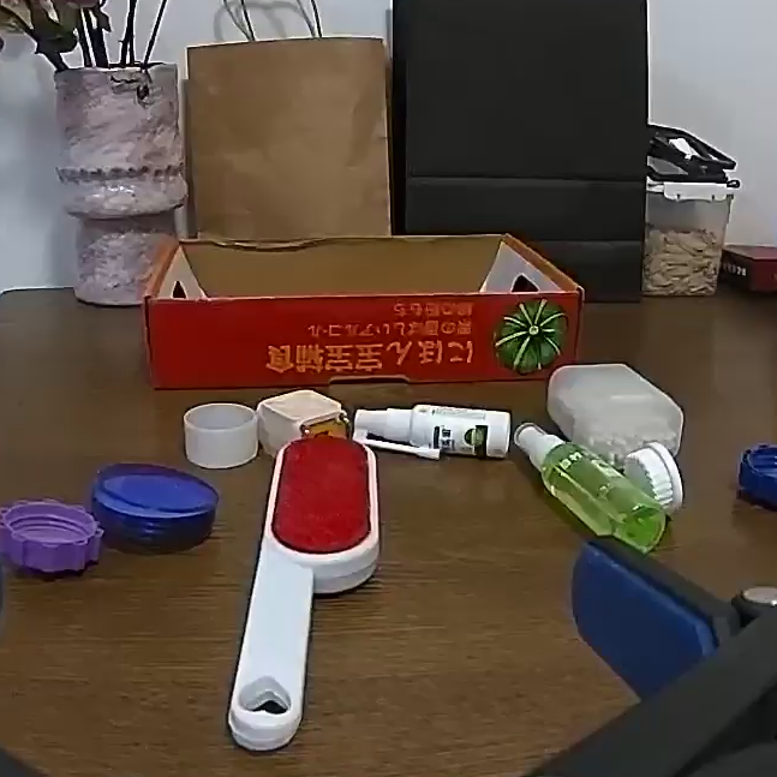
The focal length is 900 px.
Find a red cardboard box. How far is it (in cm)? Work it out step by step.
Position in the image: (424, 310)
Opposite edges: (144, 314), (579, 307)
Span in pixels = √((579 − 144)² + (314 − 307)²) = 435 px
Physical span ≈ 32.2 cm
Distance from the camera = focal length × physical span ÷ span in pixels = 900 × 32.2 ÷ 435 = 66.6 cm
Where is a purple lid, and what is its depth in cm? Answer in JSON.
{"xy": [43, 538], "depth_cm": 40.3}
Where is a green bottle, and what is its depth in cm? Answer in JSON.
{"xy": [578, 478], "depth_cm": 45.3}
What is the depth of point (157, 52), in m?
0.93
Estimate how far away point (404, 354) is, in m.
0.66
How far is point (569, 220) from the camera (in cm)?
86.5
